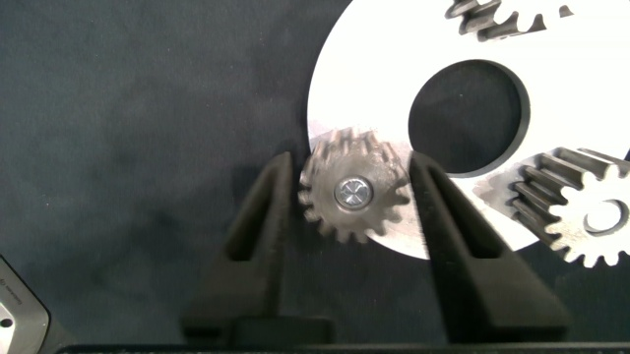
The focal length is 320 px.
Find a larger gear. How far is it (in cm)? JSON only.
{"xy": [572, 205], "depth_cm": 11.1}
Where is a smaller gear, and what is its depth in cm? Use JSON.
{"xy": [352, 178], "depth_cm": 11.5}
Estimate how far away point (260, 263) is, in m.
0.075
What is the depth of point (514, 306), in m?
0.065
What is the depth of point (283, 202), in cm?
9.8
